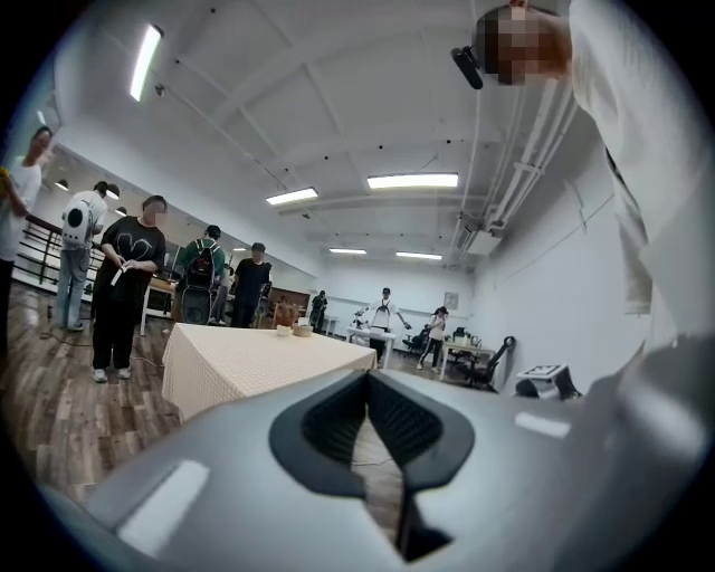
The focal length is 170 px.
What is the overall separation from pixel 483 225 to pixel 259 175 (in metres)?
4.989

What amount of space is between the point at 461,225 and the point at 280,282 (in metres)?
5.877

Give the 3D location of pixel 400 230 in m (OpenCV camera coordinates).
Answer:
(1.089, -1.518, 4.466)

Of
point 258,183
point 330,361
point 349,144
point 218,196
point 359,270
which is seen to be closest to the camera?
point 330,361

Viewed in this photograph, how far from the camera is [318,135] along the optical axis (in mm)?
2256

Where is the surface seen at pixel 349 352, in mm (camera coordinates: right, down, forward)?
(-87, 489, 1181)

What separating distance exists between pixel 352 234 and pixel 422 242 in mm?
2171

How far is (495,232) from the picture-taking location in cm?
270.3

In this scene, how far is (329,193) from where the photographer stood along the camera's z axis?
3.674 meters

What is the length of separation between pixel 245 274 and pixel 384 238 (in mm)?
3898

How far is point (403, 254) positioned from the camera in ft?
14.676

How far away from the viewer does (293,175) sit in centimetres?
322.9

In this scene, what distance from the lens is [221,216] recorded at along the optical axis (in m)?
2.976

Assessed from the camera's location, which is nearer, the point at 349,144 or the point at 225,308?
the point at 349,144

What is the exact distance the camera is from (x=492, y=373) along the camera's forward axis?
2.098 m

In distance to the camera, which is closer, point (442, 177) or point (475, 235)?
point (442, 177)

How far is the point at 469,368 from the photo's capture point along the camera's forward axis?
2.298 meters

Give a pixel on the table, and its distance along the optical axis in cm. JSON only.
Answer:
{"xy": [250, 358], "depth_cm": 61.9}
